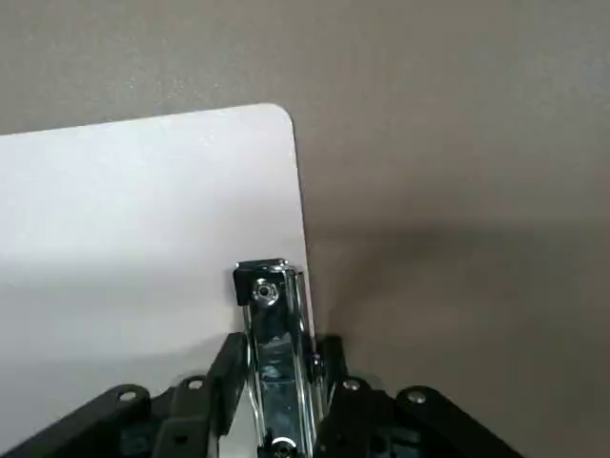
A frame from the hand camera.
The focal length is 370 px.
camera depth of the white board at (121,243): 15.3 cm
